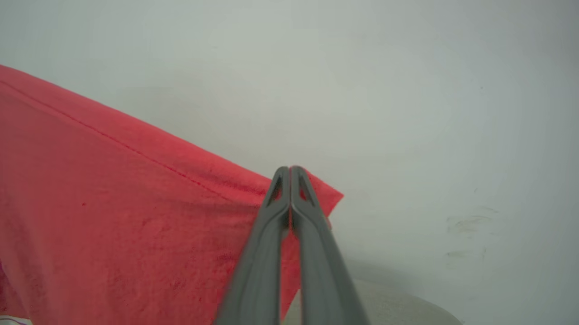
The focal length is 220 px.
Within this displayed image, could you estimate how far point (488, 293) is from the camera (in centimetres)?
51.8

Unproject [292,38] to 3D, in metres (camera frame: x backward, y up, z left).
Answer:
(-0.383, 0.213, -0.007)

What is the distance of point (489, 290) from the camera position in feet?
1.69

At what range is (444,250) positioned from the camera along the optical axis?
0.50 metres

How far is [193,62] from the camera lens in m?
0.45

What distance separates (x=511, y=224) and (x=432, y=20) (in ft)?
1.41

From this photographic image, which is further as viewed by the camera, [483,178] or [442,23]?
[483,178]

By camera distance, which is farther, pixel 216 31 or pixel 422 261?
pixel 422 261

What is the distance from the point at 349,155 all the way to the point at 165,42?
0.45 m

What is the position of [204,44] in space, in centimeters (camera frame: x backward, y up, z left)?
(-42.9, 22.7, 16.5)

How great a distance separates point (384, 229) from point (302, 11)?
478mm

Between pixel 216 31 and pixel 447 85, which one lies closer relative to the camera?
pixel 447 85

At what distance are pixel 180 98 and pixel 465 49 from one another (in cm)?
54.1

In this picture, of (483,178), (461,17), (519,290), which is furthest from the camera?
(519,290)

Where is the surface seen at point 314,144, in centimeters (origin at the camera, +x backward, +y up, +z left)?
(-46.0, 3.2, -5.5)

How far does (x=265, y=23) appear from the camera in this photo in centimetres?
38.4

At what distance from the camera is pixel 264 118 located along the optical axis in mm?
463

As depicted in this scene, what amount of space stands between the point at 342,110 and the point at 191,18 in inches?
13.23

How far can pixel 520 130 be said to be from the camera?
34.9 cm

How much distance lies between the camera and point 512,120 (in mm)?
347

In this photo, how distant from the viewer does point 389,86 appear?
37.5 cm

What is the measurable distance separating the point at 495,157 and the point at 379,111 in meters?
0.22

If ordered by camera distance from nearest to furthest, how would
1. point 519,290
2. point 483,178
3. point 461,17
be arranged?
1. point 461,17
2. point 483,178
3. point 519,290
